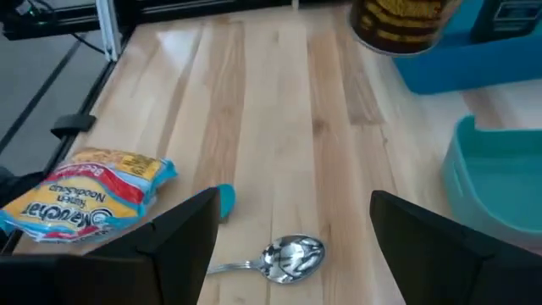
**Question:** What's the distance from the claw tips to the metal spoon at <288, 256> (inches)? No need to be exact. Reply in plain English.
**Answer:** Approximately 5 in.

